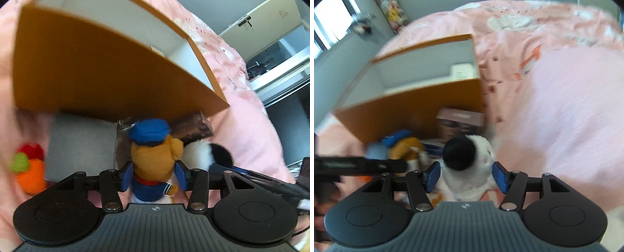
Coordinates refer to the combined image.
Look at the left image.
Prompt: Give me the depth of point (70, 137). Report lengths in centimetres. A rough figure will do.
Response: It's about 12 cm away.

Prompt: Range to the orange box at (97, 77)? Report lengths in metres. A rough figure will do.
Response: 0.11 m.

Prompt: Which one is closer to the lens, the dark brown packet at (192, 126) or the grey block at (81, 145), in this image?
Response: The grey block is closer to the camera.

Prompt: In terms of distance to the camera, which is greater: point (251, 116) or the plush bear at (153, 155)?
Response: Looks like point (251, 116).

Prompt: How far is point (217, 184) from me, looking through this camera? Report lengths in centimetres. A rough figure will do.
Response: Close to 9 cm.

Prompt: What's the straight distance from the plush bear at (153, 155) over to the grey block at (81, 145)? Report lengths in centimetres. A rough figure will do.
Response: I get 7 cm.

